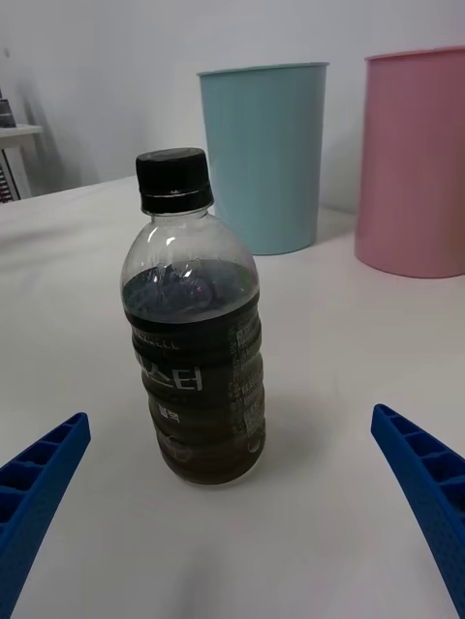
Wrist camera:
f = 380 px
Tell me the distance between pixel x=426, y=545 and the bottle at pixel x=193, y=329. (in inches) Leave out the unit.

6.3

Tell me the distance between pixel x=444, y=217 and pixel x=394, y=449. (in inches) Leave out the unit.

13.8

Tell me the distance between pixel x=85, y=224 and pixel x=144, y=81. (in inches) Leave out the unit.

20.3

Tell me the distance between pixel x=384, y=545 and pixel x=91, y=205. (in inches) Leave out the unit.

32.4

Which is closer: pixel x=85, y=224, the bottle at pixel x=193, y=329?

bottle at pixel x=193, y=329

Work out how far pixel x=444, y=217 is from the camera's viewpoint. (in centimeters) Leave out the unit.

39.2

